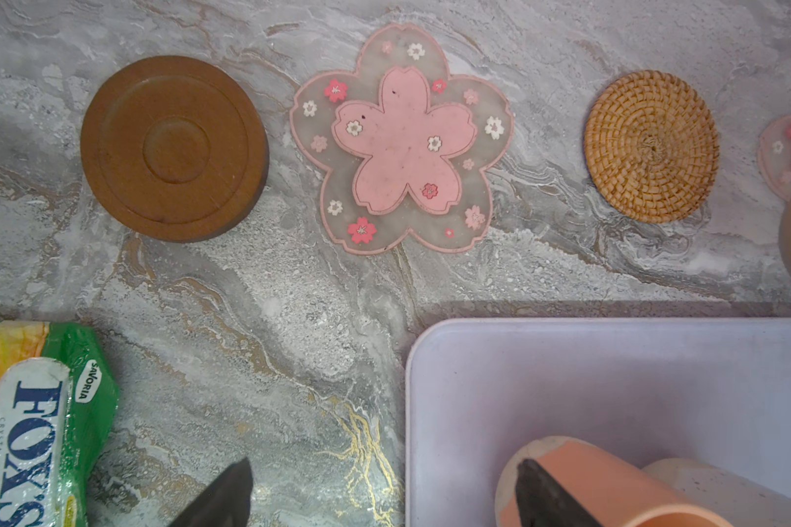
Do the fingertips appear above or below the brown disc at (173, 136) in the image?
below
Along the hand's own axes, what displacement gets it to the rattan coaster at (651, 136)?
20.0 centimetres right, 7.2 centimetres up, 20.7 centimetres forward
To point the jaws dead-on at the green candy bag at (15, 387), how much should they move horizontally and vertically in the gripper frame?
20.2 centimetres left, 3.9 centimetres down
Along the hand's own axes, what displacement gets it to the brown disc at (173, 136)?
13.4 centimetres left, 7.5 centimetres up, 16.6 centimetres forward
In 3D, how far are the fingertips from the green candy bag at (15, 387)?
about 22.0 centimetres
